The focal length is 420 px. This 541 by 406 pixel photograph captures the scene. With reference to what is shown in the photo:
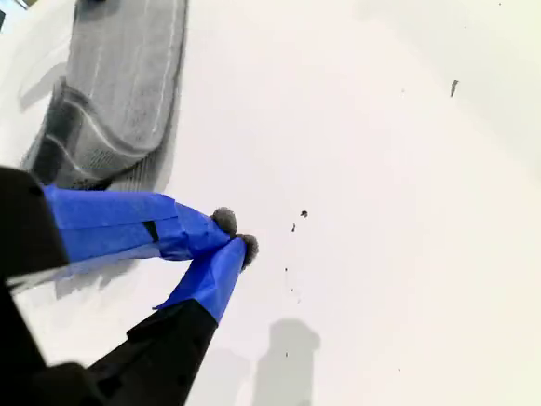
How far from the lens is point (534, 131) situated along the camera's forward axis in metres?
0.172

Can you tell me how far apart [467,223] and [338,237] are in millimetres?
53

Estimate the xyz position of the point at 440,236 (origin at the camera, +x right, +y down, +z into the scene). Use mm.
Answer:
(69, 13, 170)

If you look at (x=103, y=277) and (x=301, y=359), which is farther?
(x=103, y=277)

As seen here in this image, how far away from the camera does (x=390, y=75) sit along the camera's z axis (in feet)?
0.728

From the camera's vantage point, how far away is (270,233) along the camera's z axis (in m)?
0.210

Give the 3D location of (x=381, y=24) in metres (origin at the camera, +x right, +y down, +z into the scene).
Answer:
(0.064, -0.103, 0.243)

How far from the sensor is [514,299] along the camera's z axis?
14.8 cm

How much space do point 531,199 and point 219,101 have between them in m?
0.190

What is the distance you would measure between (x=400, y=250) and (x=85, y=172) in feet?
0.652

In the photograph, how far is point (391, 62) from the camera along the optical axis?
22.6 cm

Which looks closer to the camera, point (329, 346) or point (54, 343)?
point (329, 346)

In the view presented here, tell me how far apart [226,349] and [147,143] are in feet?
0.472

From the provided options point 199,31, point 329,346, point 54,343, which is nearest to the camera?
point 329,346

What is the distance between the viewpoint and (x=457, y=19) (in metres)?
0.218

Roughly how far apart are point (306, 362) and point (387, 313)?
0.038m

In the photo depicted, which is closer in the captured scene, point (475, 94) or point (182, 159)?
point (475, 94)

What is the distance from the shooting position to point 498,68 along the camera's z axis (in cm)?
19.4

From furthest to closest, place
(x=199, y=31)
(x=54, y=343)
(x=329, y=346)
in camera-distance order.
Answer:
(x=199, y=31) → (x=54, y=343) → (x=329, y=346)

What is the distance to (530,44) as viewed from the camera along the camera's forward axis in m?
0.192

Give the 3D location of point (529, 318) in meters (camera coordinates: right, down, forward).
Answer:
(0.088, 0.039, 0.144)

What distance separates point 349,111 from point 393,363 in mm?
127

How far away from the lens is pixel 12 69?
45.8 centimetres
